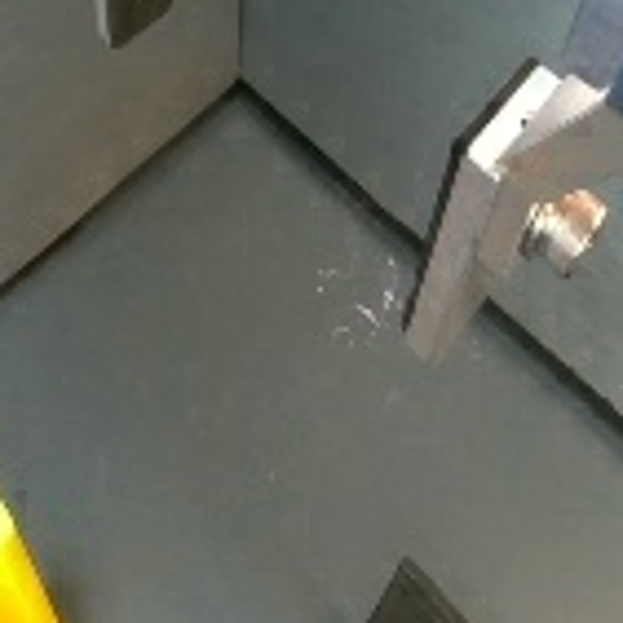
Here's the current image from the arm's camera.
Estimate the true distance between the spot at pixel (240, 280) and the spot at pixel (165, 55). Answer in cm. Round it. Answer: Approximately 11 cm.
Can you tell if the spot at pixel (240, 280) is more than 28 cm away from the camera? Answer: Yep.
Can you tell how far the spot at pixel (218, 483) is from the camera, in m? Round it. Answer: Approximately 0.30 m.
